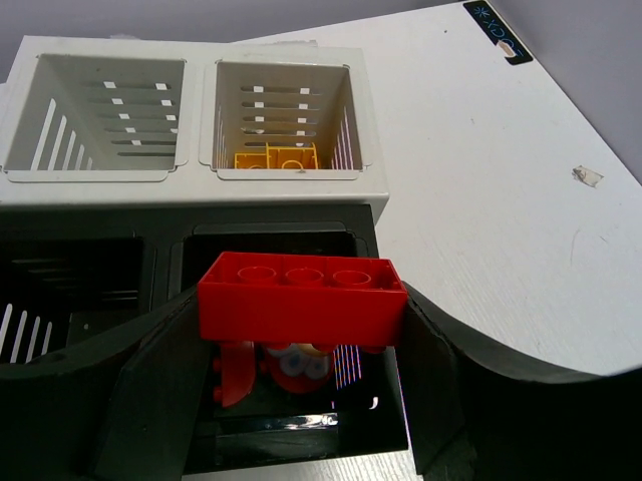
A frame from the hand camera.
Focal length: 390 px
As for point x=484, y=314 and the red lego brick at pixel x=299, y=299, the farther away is point x=484, y=314.
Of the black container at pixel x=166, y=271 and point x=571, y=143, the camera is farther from point x=571, y=143.
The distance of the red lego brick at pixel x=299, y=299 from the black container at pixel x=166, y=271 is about 7.3 centimetres.
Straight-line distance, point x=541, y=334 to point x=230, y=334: 28.1 centimetres.
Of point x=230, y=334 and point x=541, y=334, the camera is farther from point x=541, y=334.
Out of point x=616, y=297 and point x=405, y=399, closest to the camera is point x=405, y=399.
